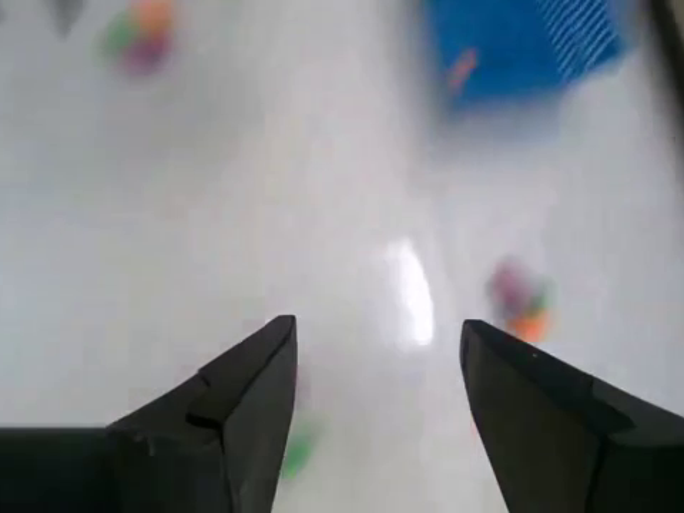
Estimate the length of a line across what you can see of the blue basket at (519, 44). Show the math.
True size ≈ 12.0 cm
Opposite edges: (438, 53), (618, 26)
Size in pixels = √((618 - 438)² + (53 - 26)²) = 182 px
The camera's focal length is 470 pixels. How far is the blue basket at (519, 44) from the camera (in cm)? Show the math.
Depth = focal length × true size / size in pixels = 470 × 12.0 / 182 = 31.0 cm
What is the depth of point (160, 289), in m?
0.346
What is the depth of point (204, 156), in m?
0.367
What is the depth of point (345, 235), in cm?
35.2
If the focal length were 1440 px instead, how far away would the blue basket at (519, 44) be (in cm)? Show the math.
Depth = focal length × true size / size in pixels = 1440 × 12.0 / 182 = 94.9 cm
